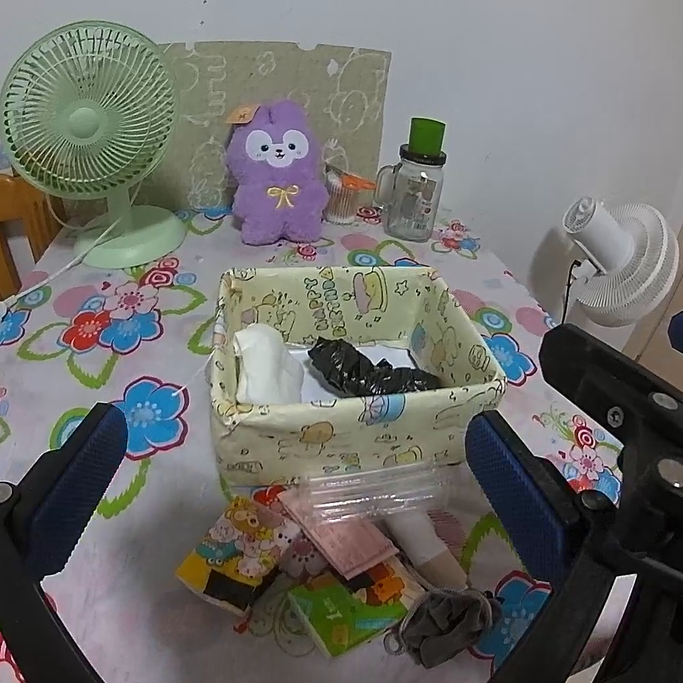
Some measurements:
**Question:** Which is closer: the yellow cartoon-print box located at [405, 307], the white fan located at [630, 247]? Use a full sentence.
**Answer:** Measured from the camera, the closer of the yellow cartoon-print box located at [405, 307] and the white fan located at [630, 247] is the yellow cartoon-print box.

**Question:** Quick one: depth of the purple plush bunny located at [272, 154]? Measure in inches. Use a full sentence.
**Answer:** Seen from the camera, the purple plush bunny located at [272, 154] lies at a depth of 22in.

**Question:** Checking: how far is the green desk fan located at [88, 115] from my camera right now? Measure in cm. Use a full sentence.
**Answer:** The distance between the lens and the green desk fan located at [88, 115] is 36cm.

